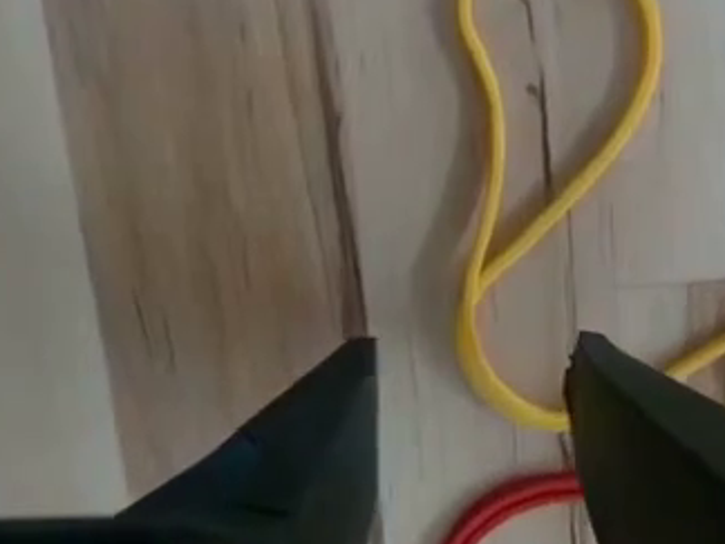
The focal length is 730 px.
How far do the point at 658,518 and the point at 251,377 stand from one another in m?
0.072

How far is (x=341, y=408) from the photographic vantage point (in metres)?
0.078

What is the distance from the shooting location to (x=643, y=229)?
119mm

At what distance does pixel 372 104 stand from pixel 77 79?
0.045 m

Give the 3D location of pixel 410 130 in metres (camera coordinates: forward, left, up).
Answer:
(0.114, -0.008, 0.022)

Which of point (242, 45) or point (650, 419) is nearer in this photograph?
point (650, 419)

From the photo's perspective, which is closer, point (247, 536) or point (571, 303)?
point (247, 536)

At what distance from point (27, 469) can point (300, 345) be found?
5.2 centimetres

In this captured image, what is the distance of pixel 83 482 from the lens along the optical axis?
0.430ft

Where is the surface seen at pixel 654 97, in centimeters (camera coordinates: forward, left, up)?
(11.3, -4.7, 2.8)

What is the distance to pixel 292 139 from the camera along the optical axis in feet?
0.375

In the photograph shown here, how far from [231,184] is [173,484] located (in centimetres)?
6.1

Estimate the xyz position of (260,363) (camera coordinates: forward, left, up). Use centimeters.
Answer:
(12.5, 1.7, -1.5)

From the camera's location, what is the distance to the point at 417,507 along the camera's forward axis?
0.134 metres

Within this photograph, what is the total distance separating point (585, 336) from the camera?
0.106m

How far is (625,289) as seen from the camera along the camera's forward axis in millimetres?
122

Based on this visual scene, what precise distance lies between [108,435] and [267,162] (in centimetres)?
5.5

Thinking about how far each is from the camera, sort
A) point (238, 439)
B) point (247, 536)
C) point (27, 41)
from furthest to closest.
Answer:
point (27, 41) > point (238, 439) > point (247, 536)

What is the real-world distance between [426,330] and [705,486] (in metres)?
0.064

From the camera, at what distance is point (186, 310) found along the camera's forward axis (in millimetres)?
122

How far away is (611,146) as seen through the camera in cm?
11.4

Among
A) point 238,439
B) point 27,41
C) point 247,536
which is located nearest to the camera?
point 247,536

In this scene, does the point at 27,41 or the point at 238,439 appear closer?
the point at 238,439
